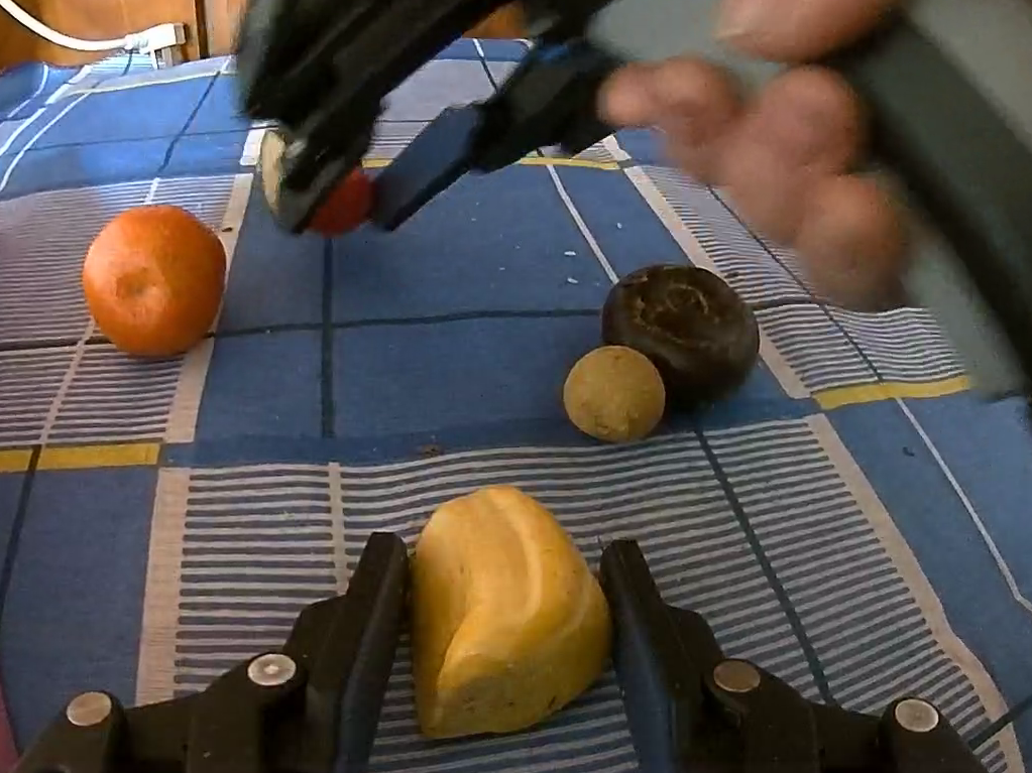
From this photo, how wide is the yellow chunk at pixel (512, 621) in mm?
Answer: 34 millimeters.
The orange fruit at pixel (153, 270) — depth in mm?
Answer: 138 millimeters.
